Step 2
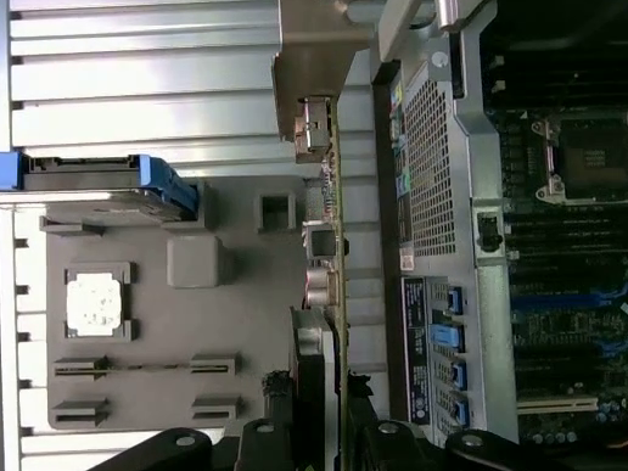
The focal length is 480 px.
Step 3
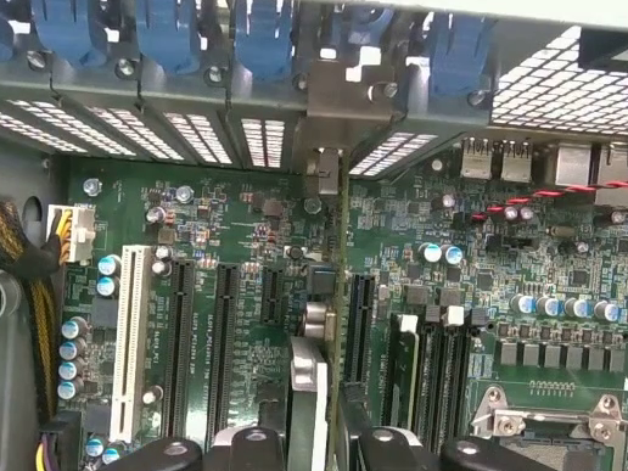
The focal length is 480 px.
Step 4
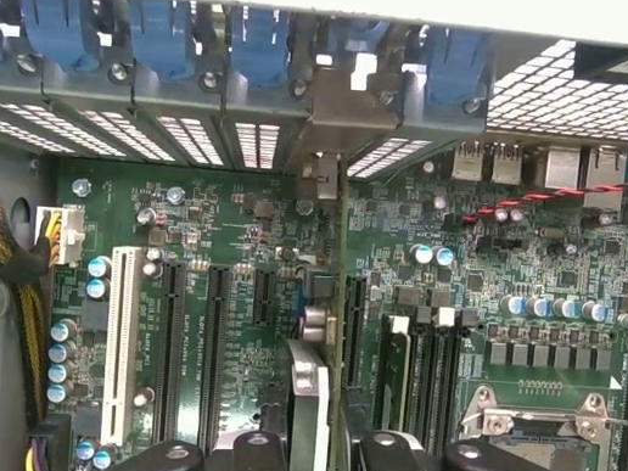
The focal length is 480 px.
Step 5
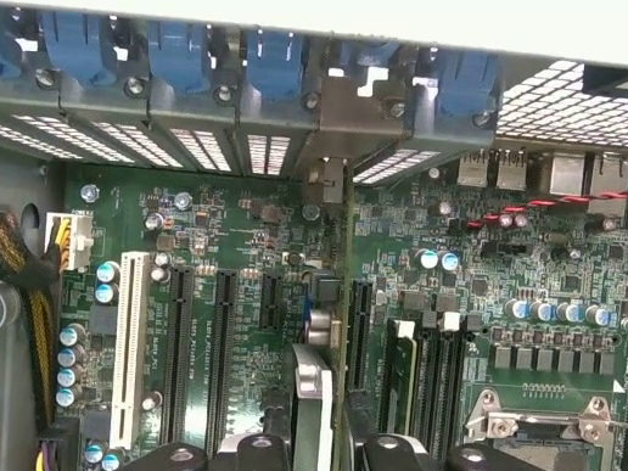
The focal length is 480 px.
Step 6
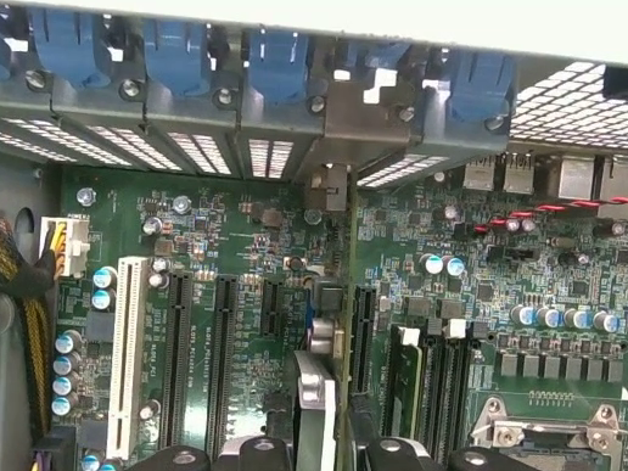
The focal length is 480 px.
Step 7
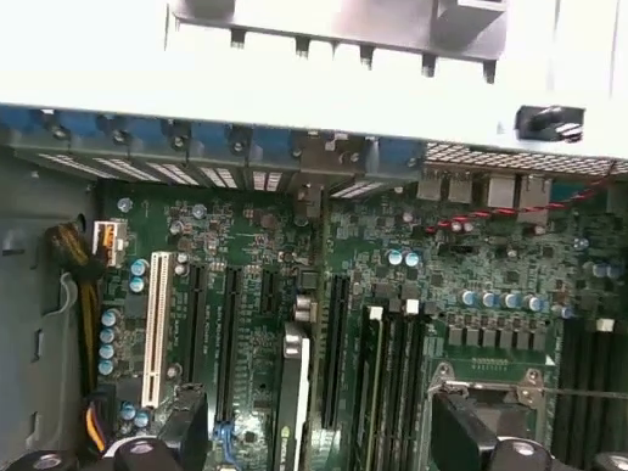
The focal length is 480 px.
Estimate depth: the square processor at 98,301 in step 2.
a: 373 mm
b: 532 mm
a
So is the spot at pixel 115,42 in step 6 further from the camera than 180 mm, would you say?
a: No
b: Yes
a
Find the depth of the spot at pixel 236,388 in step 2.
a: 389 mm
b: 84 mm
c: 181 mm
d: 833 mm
a
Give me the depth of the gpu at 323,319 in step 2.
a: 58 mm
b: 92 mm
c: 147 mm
c
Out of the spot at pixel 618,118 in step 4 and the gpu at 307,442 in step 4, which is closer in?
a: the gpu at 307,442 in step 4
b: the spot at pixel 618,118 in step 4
a
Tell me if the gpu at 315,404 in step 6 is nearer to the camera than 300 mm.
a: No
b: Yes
b
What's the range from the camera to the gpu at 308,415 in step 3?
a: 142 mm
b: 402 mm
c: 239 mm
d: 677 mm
a
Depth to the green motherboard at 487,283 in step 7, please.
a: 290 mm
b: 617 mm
a
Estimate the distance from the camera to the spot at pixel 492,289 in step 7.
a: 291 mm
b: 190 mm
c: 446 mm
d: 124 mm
a
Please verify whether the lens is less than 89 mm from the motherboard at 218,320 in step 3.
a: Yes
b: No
b
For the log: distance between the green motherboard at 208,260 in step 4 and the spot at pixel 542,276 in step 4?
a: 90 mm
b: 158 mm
b
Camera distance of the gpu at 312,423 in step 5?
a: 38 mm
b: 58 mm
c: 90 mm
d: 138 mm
d
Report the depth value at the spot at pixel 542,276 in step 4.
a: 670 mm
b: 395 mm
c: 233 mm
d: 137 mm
c
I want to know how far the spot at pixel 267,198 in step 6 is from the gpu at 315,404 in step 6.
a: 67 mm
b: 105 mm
b
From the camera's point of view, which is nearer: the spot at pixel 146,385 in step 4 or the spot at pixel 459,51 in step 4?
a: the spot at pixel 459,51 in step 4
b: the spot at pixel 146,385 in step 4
a
